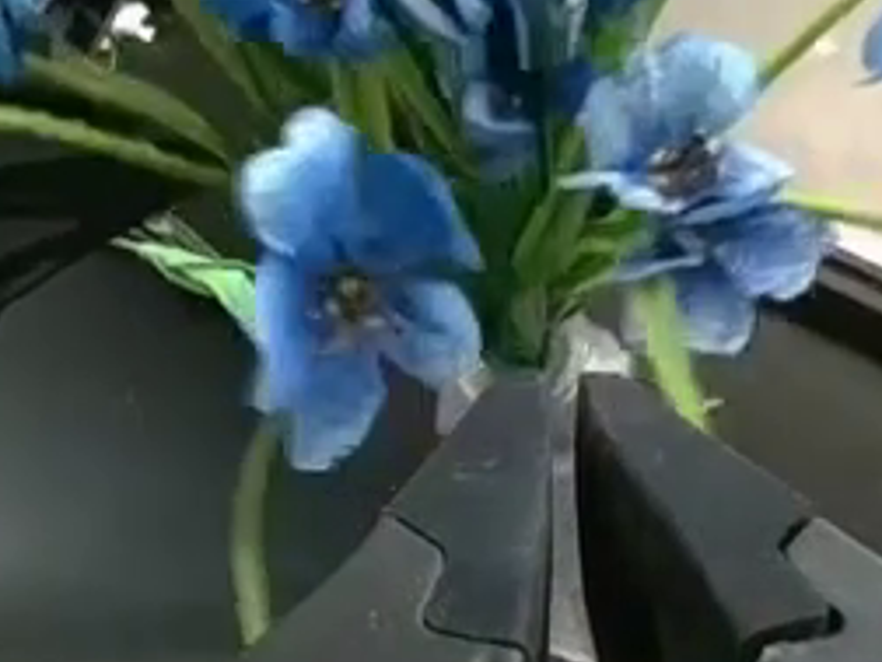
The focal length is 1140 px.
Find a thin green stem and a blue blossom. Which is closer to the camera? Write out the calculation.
Thin green stem: pixel (236, 534), depth ≈ 42.3 cm
Blue blossom: pixel (355, 211), depth ≈ 11.9 cm
Compare the depths: 11.9 < 42.3
Closer to the camera: blue blossom
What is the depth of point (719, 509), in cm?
7.5
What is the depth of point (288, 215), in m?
0.116
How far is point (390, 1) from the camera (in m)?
0.150
